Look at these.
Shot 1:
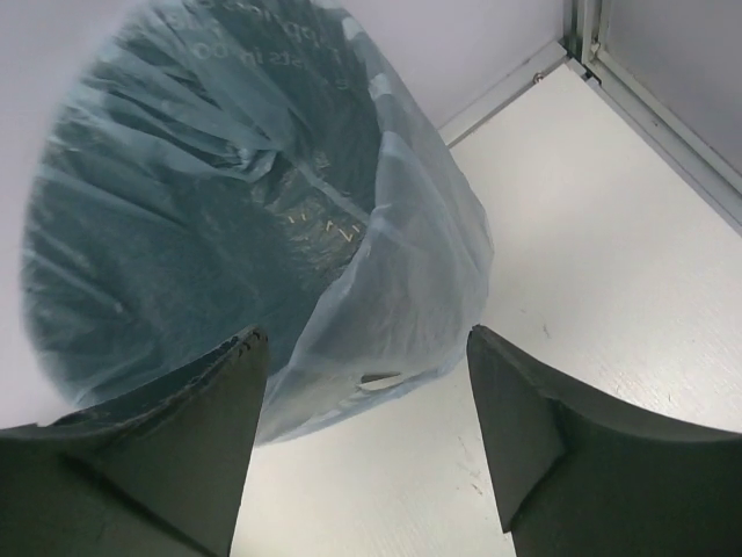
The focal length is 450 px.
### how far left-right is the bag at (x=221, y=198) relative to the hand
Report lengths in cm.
12.4 centimeters to the left

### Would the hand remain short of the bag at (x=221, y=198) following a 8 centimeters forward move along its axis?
yes

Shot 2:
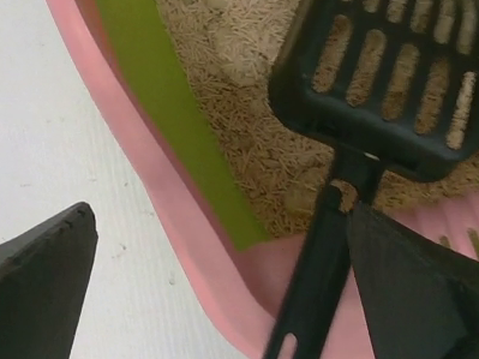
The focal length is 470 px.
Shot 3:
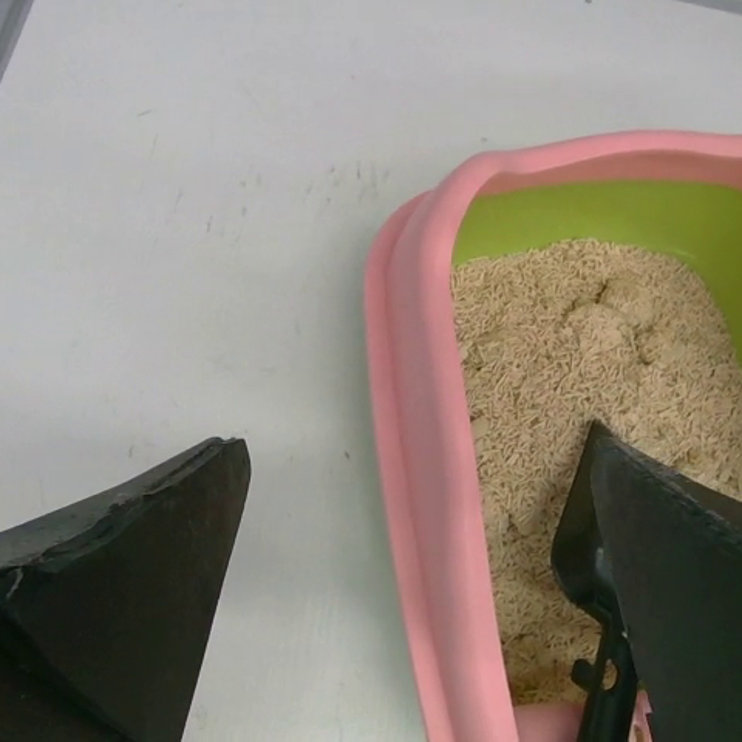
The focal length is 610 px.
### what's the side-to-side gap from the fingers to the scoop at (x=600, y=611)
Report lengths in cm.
8.9 centimeters to the right

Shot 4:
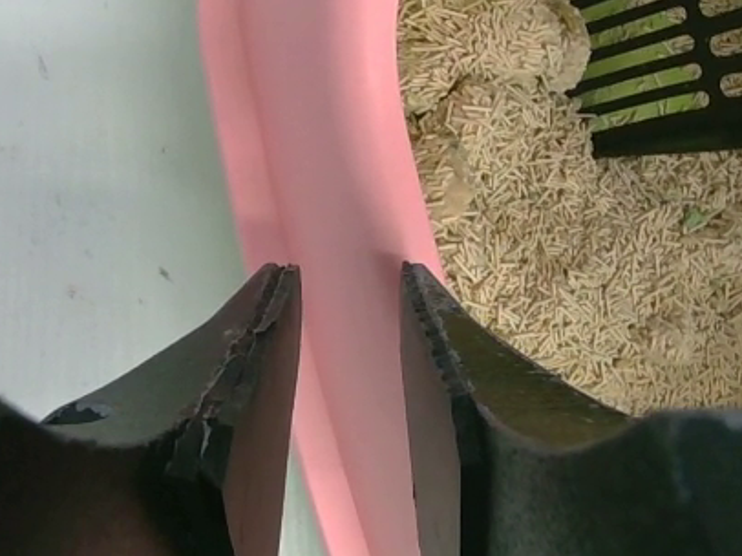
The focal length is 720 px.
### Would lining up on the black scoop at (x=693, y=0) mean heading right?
yes

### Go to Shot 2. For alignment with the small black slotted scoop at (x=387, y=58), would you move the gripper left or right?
right

